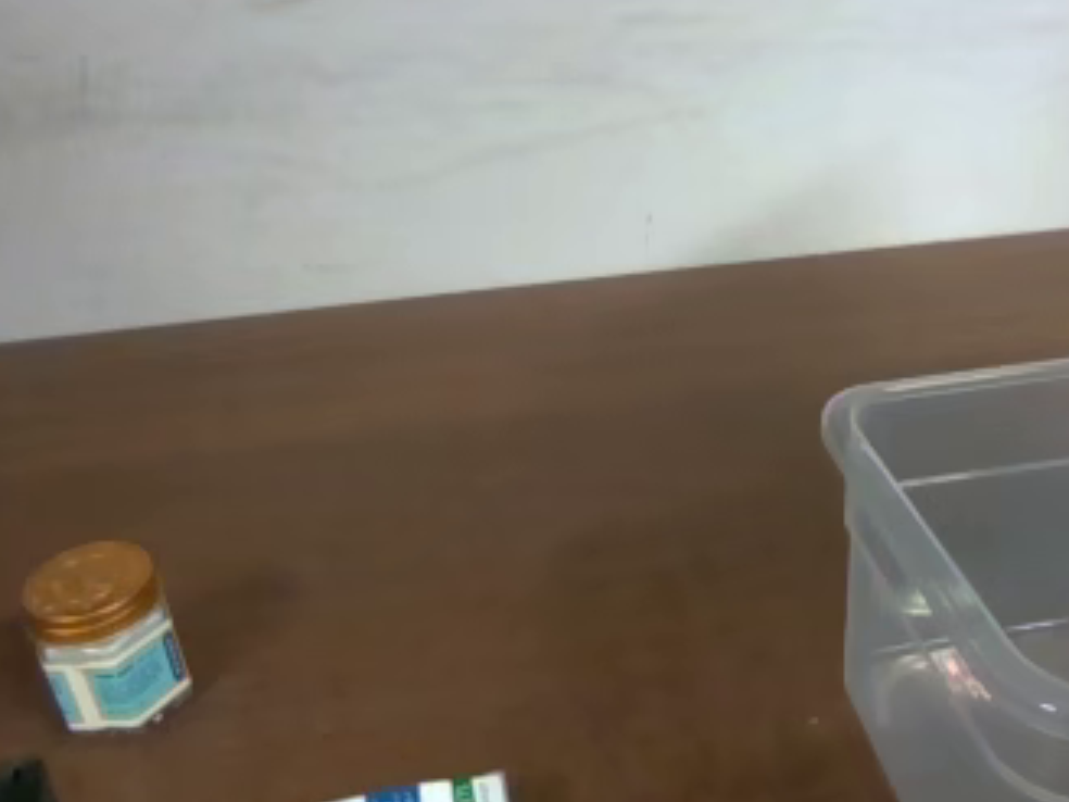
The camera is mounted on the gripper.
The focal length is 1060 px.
Question: Would the horizontal pixel coordinate of the centre be smaller than that of the gold-lidded jar?
Answer: no

Question: Is a small leftward camera yaw a good way to centre the gold-lidded jar?
Answer: yes

